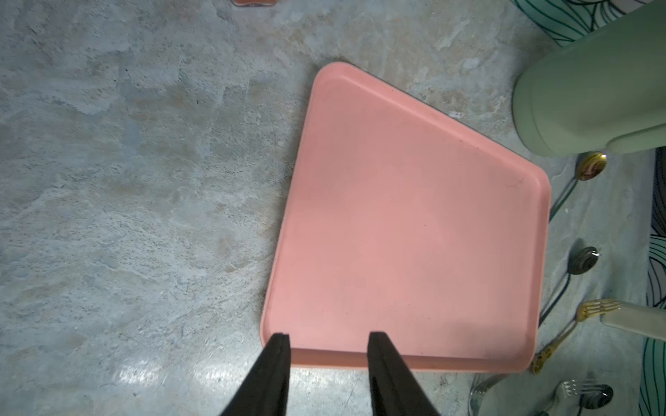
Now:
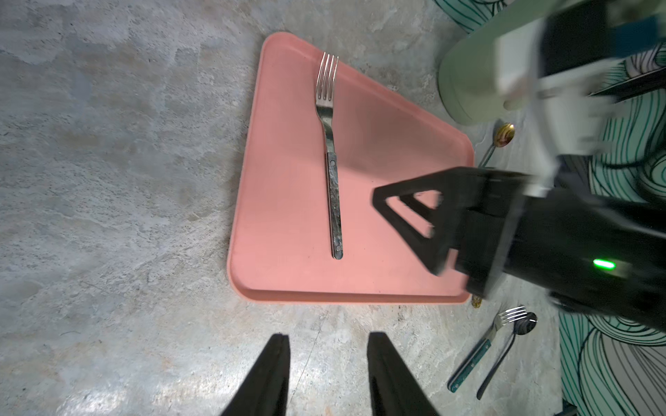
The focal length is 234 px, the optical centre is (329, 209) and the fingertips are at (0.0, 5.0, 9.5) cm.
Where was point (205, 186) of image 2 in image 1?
[244, 235]
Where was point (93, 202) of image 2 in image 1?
[136, 253]
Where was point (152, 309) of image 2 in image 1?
[185, 363]
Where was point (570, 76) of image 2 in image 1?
out of view
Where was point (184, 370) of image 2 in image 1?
out of view
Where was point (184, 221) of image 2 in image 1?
[220, 272]
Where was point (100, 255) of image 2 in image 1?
[139, 307]
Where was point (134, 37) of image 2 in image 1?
[184, 78]
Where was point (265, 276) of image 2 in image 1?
[298, 333]
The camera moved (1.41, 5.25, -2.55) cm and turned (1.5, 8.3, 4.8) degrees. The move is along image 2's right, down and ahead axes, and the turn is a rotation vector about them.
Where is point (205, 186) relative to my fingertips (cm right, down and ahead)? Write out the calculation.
Same point in image 1: (244, 235)
Lens distortion: small
Corrected for the turn = (244, 235) rotated by (-1.5, -8.3, -4.8) degrees = (206, 252)
Shift in y = 252 - 186 = 66 px
Pixels from centre = 252 - 209 = 43 px
Depth = (focal length * move down - pixels from centre * move ahead) / shift = (234 * 5.25 - 43 * (-2.55)) / 66 = (1228.5 - (-109.65)) / 66 = 1338.15 / 66 = 20.3 cm
Right of the camera = (x - centre x) * depth / focal length = (205 - 329) * 20.3 / 234 = -10.8 cm
Down from the camera = (y - centre y) * depth / focal length = (186 - 209) * 20.3 / 234 = -2.0 cm
From the fingertips = (right, down, depth) - fingertips = (-10.8, -2.0, 20.3) - (0.0, 5.0, 9.5) = (-10.8, -7.0, 10.8) cm
Is that point where the fingertips would close? no
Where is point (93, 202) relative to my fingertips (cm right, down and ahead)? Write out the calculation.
Same point in image 1: (136, 253)
Lens distortion: small
Corrected for the turn = (136, 253) rotated by (-1.5, -8.3, -4.8) degrees = (75, 286)
Shift in y = 286 - 202 = 84 px
Pixels from centre = 286 - 209 = 77 px
Depth = (focal length * move down - pixels from centre * move ahead) / shift = (234 * 5.25 - 77 * (-2.55)) / 84 = (1228.5 - (-196.35)) / 84 = 1424.85 / 84 = 17.0 cm
Right of the camera = (x - centre x) * depth / focal length = (93 - 329) * 17.0 / 234 = -17.1 cm
Down from the camera = (y - centre y) * depth / focal length = (202 - 209) * 17.0 / 234 = -0.5 cm
From the fingertips = (right, down, depth) - fingertips = (-17.1, -0.5, 17.0) - (0.0, 5.0, 9.5) = (-17.1, -5.5, 7.5) cm
Is that point where the fingertips would close? no
